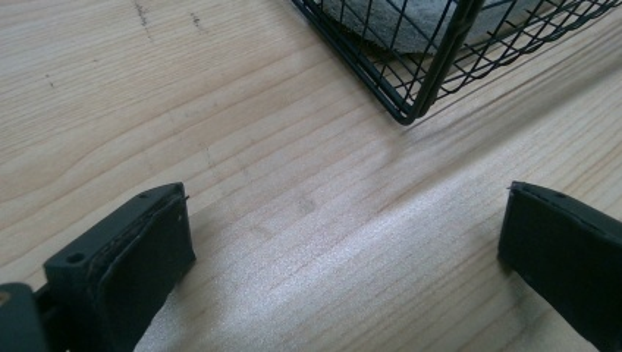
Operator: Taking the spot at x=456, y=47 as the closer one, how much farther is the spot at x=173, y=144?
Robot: About 3.4 centimeters
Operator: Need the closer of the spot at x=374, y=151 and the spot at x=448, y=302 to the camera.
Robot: The spot at x=448, y=302
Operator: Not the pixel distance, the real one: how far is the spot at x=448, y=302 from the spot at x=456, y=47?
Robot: About 7.1 centimeters
